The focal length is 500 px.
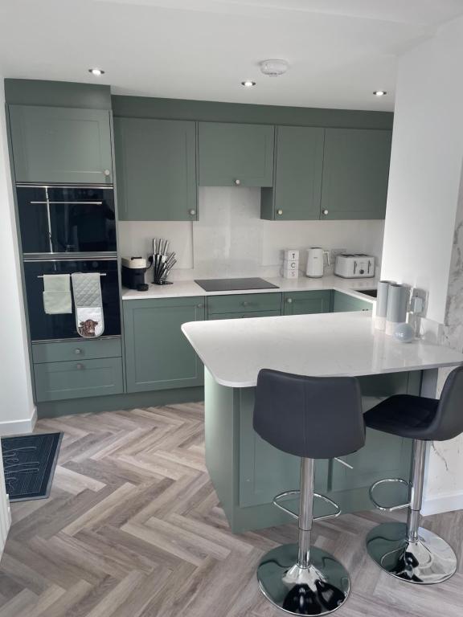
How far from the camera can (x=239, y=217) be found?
450 centimetres

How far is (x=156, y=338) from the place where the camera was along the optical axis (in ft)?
12.8

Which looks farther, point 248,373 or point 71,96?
point 71,96

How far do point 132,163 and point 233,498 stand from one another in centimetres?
256

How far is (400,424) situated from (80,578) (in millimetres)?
1569

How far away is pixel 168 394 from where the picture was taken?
4055 millimetres

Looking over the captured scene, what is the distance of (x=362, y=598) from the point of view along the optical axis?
83.5 inches

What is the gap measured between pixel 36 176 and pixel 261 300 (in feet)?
6.28

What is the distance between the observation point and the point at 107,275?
11.9 feet

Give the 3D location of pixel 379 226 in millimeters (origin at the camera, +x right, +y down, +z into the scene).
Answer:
(1436, -798, 4820)

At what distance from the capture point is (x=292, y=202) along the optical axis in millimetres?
4242

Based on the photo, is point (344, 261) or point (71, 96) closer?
point (71, 96)

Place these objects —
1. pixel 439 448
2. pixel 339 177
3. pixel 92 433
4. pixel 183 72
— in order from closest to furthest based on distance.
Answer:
pixel 439 448 < pixel 183 72 < pixel 92 433 < pixel 339 177

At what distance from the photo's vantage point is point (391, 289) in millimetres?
2623

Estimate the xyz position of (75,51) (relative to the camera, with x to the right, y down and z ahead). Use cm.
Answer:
(-84, -137, 266)

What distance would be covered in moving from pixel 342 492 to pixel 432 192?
1.60 metres

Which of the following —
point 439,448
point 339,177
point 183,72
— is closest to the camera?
point 439,448

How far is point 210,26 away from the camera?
2.27 metres

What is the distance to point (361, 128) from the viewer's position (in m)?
4.25

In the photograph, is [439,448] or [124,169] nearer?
[439,448]

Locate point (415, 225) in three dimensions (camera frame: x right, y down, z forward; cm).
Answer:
(97, -44, 262)

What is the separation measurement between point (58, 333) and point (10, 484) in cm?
113

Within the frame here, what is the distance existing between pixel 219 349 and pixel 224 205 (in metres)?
2.37
